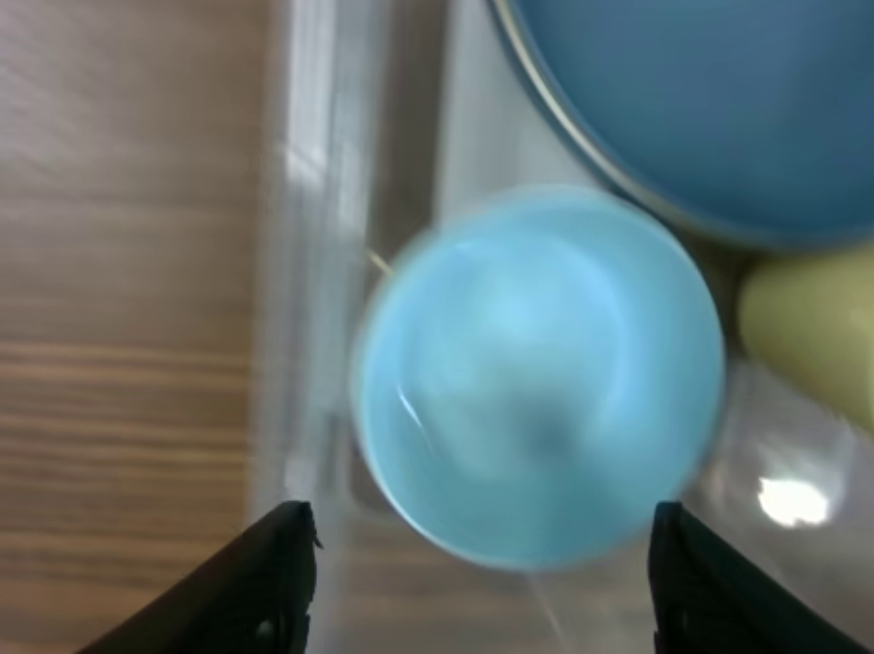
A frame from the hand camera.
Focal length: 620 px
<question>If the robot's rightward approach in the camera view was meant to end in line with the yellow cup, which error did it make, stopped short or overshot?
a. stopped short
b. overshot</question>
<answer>a.</answer>
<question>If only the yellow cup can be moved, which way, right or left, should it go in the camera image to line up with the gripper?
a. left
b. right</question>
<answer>a.</answer>
